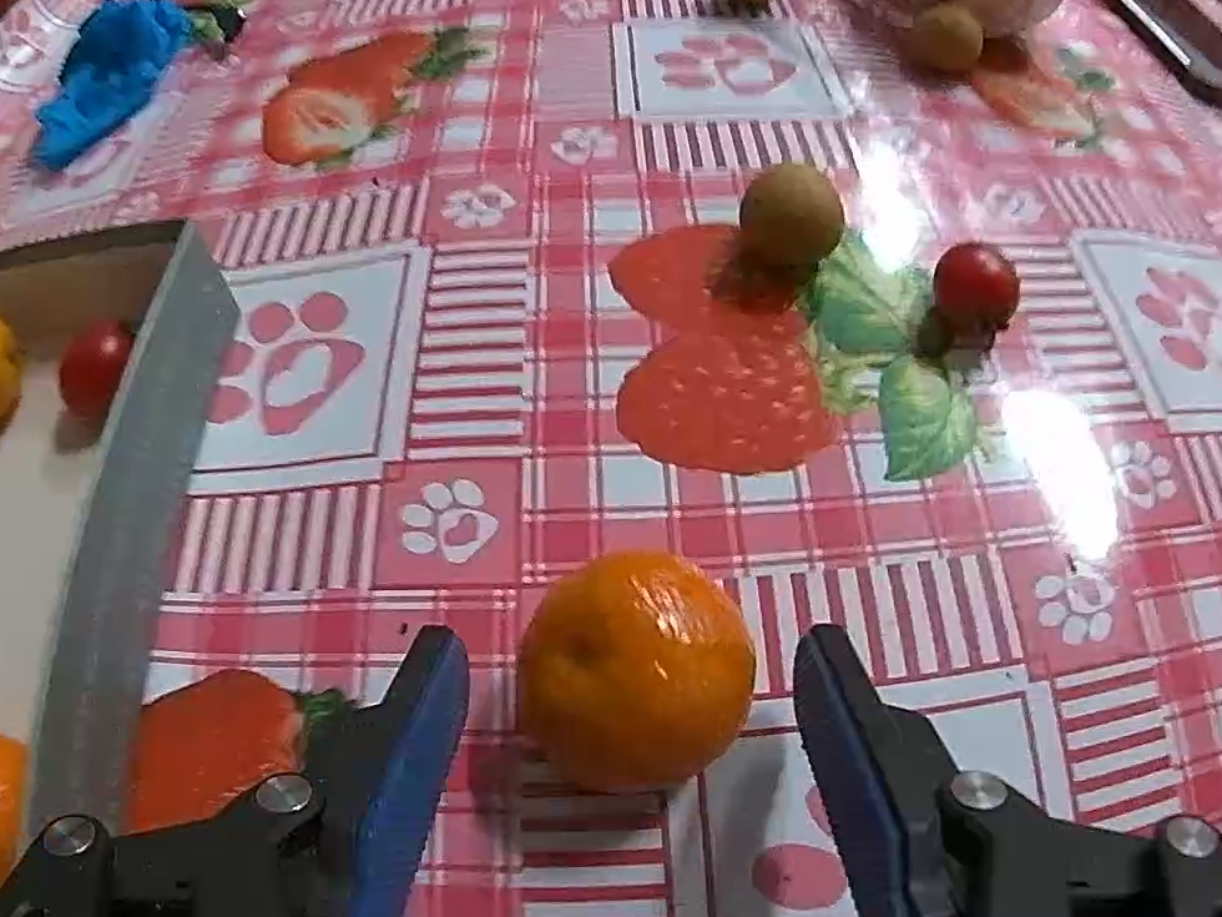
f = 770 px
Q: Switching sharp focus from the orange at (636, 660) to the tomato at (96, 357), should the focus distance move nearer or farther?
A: farther
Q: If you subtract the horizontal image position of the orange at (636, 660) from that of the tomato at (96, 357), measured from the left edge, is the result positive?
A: no
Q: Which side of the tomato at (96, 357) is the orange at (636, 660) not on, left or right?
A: left
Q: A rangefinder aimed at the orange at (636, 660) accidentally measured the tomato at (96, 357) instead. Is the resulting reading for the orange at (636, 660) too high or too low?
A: too high
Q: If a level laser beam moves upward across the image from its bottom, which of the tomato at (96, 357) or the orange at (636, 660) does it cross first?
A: the orange
